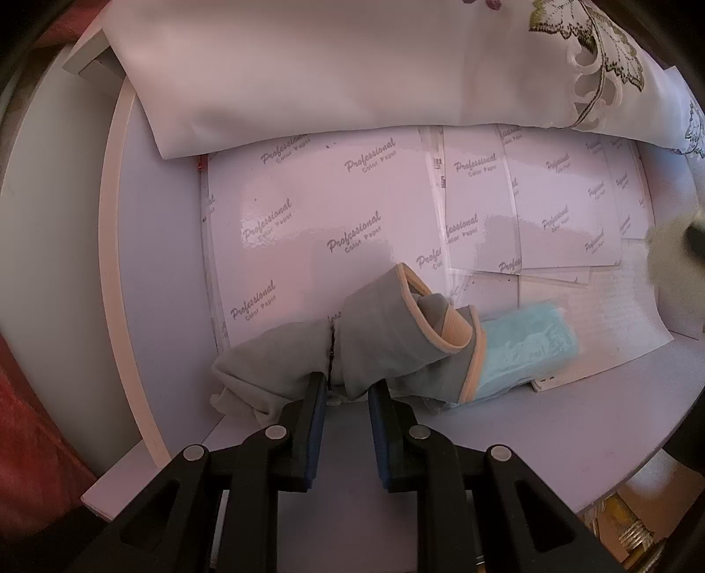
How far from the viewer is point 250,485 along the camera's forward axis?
60mm

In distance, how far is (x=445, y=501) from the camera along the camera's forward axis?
52 mm

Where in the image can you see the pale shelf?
(550, 423)

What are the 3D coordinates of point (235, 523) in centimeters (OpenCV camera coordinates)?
(-2.1, 4.2, 4.8)

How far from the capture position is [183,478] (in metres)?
0.061

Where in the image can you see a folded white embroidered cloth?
(352,66)

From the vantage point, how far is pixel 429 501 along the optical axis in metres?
0.053

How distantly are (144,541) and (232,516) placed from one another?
26mm

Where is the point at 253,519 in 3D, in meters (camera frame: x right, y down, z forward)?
(-0.017, 0.042, 0.051)

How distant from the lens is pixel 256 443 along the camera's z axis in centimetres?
7.5

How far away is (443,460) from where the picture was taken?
6.6 centimetres

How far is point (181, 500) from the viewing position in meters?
0.054

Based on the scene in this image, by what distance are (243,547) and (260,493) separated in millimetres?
16

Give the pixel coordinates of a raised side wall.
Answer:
(110,264)

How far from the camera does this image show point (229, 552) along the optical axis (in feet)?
0.134

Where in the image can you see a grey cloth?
(378, 344)
